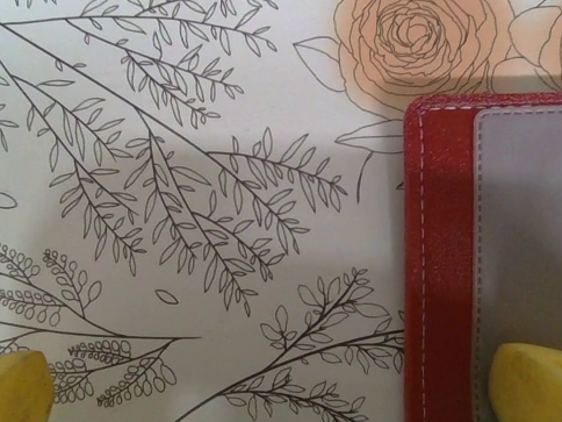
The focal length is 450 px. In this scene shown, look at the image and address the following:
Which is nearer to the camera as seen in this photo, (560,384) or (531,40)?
(560,384)

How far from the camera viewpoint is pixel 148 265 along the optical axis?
105mm

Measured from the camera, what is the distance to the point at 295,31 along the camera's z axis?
4.18 inches

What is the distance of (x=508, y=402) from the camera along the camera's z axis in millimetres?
91

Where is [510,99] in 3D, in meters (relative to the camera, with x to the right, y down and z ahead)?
(0.046, -0.022, 0.092)

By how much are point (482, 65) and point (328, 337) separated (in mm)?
71

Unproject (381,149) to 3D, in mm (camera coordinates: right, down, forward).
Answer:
(23, -14, 104)

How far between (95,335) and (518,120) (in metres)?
0.103

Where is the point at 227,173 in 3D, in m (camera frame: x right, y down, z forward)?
(-0.013, -0.009, 0.105)

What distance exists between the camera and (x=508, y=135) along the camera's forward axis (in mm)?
92

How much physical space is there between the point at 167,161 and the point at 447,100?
6.3 centimetres

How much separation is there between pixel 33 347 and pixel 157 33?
0.081 m

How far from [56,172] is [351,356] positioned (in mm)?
82

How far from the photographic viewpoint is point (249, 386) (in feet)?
0.335

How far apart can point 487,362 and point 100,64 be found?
0.364 feet

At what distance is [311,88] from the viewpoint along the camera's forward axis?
105mm

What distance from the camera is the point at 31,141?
10.8 cm

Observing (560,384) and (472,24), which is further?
(472,24)

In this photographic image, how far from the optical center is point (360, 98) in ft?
0.343

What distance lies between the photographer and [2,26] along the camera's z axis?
11.0 centimetres

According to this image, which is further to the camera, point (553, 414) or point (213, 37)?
point (213, 37)
